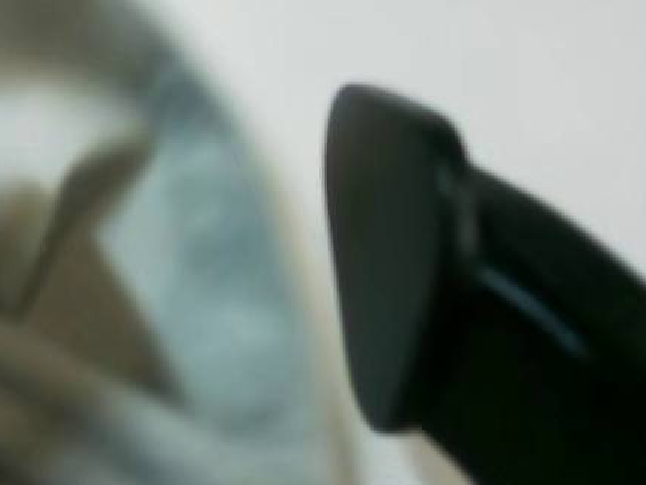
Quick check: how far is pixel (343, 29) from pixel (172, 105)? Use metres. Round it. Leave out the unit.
0.03

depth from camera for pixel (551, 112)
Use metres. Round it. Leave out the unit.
0.14

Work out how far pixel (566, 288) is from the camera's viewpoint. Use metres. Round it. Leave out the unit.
0.08

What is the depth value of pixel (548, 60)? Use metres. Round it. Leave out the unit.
0.14

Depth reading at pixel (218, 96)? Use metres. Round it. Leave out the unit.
0.13

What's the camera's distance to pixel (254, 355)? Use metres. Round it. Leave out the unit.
0.13

